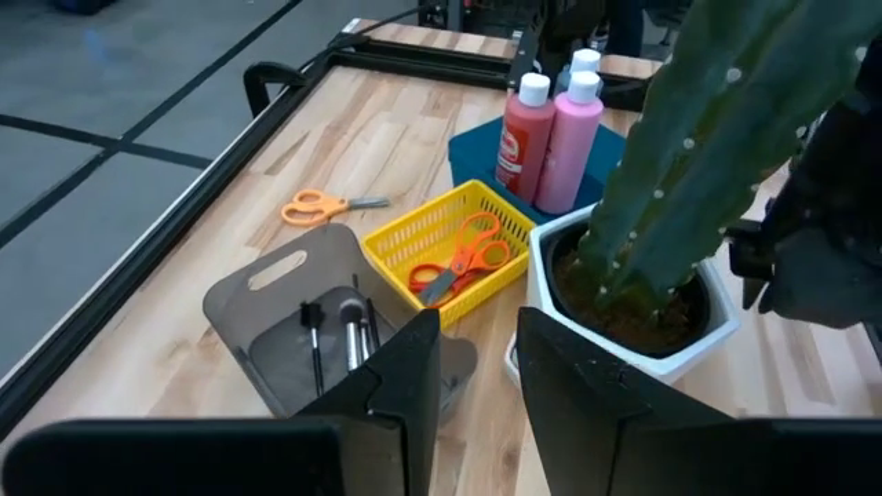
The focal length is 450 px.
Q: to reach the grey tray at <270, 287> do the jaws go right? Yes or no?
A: no
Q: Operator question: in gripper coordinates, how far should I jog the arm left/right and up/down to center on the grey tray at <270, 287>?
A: 6.5 inches left; 4.3 inches down
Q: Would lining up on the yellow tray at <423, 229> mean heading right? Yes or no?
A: no
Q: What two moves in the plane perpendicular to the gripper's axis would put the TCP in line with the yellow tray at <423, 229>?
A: 1.3 inches left; 3.3 inches down
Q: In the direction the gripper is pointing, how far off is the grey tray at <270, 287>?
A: 10.5 inches
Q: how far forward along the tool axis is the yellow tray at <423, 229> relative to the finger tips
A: 14.0 inches
